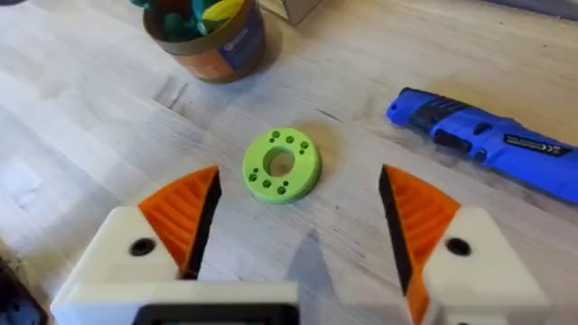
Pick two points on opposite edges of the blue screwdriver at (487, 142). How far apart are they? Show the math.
Real size ≈ 4.9 cm
Edges: (478, 164), (499, 115)
Size in the image = √((499 − 478)² + (164 − 115)²) = 53 px
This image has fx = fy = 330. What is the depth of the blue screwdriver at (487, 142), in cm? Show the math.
Depth = focal length × real size / size in the image = 330 × 4.9 / 53 = 30.5 cm
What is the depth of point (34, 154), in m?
0.504
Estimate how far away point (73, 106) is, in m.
0.523
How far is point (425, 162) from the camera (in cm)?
35.0
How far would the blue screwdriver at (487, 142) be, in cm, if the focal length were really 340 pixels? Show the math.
Depth = focal length × real size / size in the image = 340 × 4.9 / 53 = 31.4 cm
